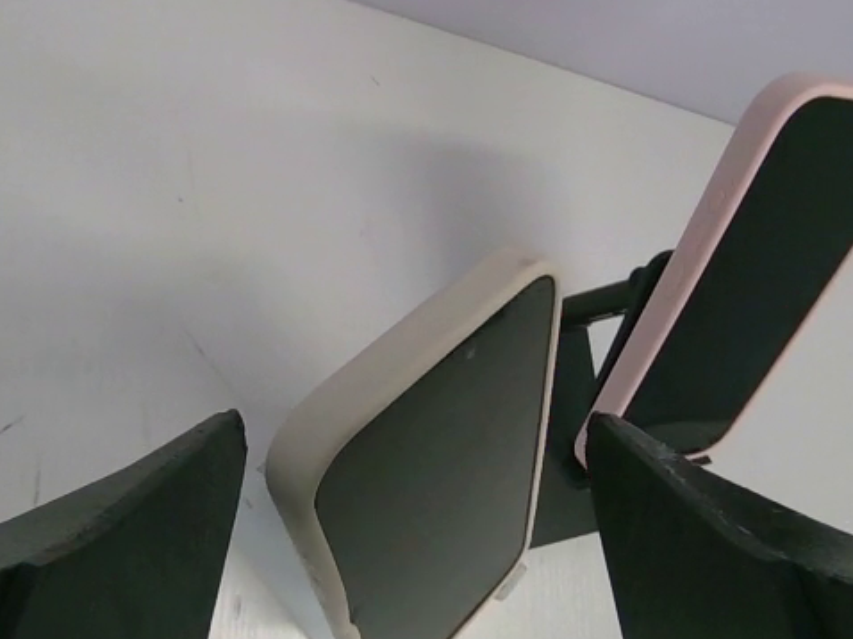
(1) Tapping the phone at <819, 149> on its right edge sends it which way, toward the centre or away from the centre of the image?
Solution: toward the centre
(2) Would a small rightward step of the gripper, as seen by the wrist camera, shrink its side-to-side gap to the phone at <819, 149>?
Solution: yes
